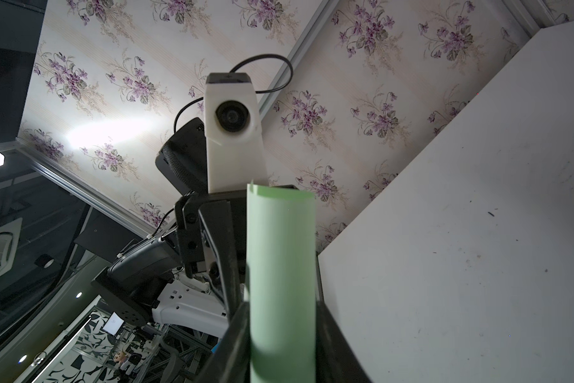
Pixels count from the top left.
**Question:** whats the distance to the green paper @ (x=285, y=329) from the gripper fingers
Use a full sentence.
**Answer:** The straight-line distance between the gripper tips and the green paper is 1 inch.

